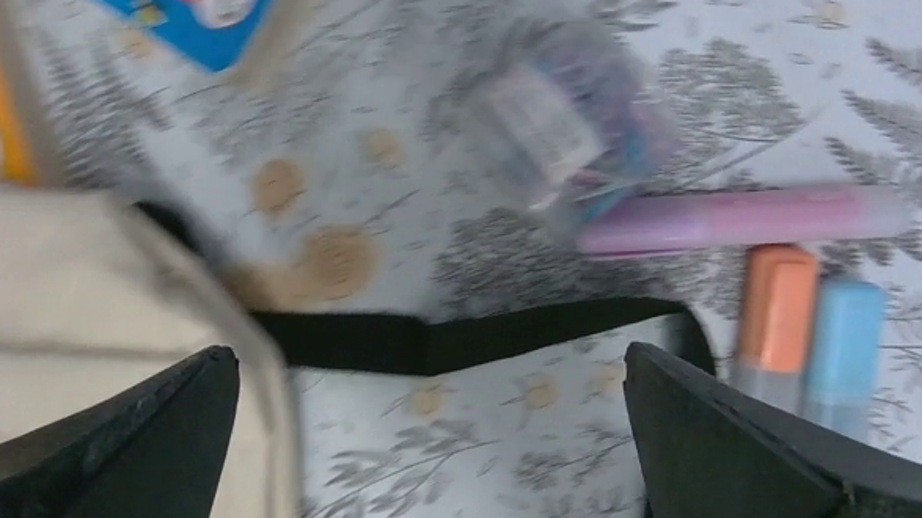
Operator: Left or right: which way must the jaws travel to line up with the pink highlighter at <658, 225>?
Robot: right
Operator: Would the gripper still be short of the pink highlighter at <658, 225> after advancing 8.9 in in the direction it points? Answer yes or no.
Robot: no
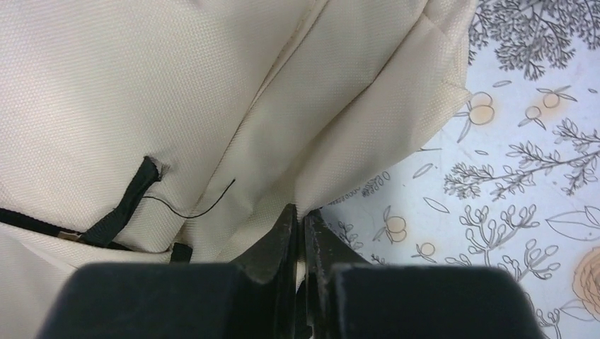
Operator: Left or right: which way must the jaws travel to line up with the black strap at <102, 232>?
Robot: left
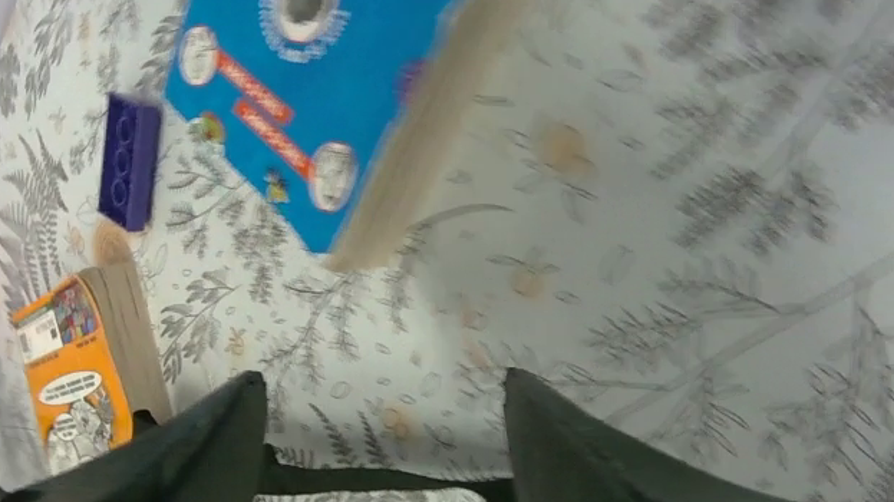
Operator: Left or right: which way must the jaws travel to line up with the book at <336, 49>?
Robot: left
